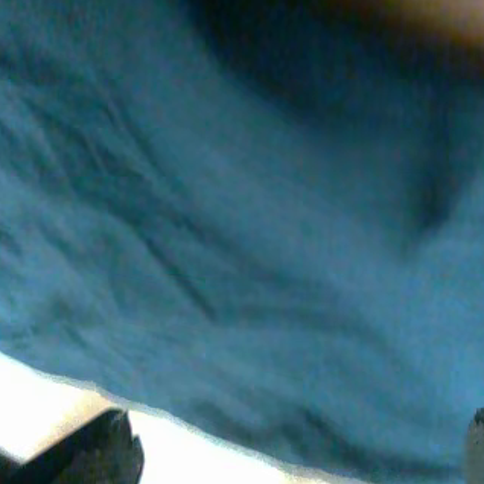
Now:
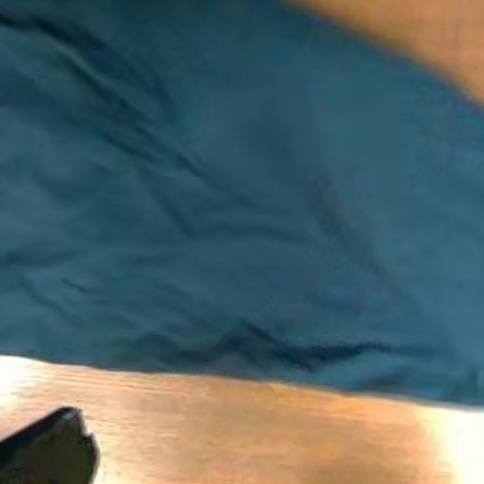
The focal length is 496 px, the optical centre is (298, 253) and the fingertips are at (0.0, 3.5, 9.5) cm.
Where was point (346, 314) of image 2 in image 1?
[417, 425]
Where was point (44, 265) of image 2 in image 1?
[86, 324]
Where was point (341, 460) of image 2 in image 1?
out of view
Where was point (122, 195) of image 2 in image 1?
[134, 262]
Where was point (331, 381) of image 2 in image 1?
out of view
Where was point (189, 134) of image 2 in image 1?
[191, 199]
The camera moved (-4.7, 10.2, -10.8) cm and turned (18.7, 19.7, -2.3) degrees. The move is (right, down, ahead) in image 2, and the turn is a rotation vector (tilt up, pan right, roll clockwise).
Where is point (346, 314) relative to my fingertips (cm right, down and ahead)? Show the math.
Match in image 1: (417, 425)
Lens distortion: small
Corrected for the turn = (417, 425) rotated by (-18.7, -19.7, 2.3) degrees = (237, 634)
Shift in y = 634 - 314 = 320 px
Pixels from centre = 634 - 253 = 381 px
Depth = (focal length · move down - pixels from centre · move ahead) / shift = (496 · 10.2 - 381 · (-10.8)) / 320 = (5059.2 - (-4114.8)) / 320 = 9174 / 320 = 28.7 cm
Right of the camera = (x - centre x) · depth / focal length = (346 - 298) · 28.7 / 496 = 2.8 cm
Down from the camera = (y - centre y) · depth / focal length = (314 - 253) · 28.7 / 496 = 3.5 cm
Offset = (right, down, depth) - fingertips = (2.8, 3.5, 28.7) - (0.0, 3.5, 9.5) = (2.8, 0.0, 19.2) cm
Would closing now pinch that exact spot? no
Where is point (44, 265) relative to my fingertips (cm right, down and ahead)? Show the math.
Match in image 1: (86, 324)
Lens distortion: small
Corrected for the turn = (86, 324) rotated by (-18.7, -19.7, 2.3) degrees = (-221, 536)
Shift in y = 536 - 265 = 271 px
Pixels from centre = 536 - 253 = 283 px
Depth = (focal length · move down - pixels from centre · move ahead) / shift = (496 · 10.2 - 283 · (-10.8)) / 271 = (5059.2 - (-3056.4)) / 271 = 8115.6 / 271 = 29.9 cm
Right of the camera = (x - centre x) · depth / focal length = (44 - 298) · 29.9 / 496 = -15.3 cm
Down from the camera = (y - centre y) · depth / focal length = (265 - 253) · 29.9 / 496 = 0.7 cm
Offset = (right, down, depth) - fingertips = (-15.3, 0.7, 29.9) - (0.0, 3.5, 9.5) = (-15.3, -2.8, 20.4) cm
Would closing now pinch that exact spot? no
